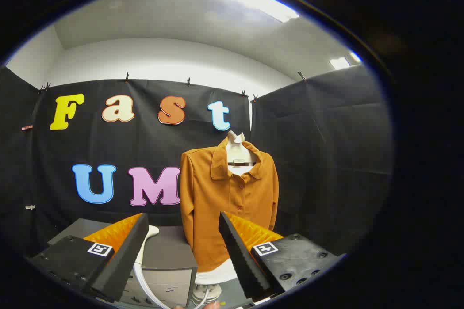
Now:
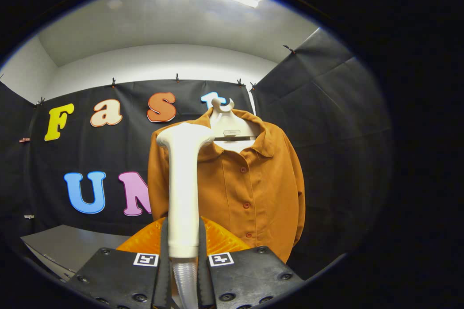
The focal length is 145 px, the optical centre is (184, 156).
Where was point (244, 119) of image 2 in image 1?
[248, 149]
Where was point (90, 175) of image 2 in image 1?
[100, 168]
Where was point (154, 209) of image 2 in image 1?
[184, 209]
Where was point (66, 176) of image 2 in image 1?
[74, 167]
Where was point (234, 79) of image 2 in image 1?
[239, 89]
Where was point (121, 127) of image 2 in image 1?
[133, 125]
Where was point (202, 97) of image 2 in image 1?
[209, 106]
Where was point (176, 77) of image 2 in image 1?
[188, 81]
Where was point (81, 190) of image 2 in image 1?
[89, 181]
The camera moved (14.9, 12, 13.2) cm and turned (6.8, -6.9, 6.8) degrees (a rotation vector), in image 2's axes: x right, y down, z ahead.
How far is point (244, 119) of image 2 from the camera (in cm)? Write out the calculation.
In image 1: (248, 149)
Lens distortion: too large to triangulate
Depth by eye ~ 38.2 cm
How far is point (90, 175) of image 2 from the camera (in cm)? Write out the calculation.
In image 1: (100, 168)
Lens distortion: too large to triangulate
Depth by eye ~ 76.1 cm
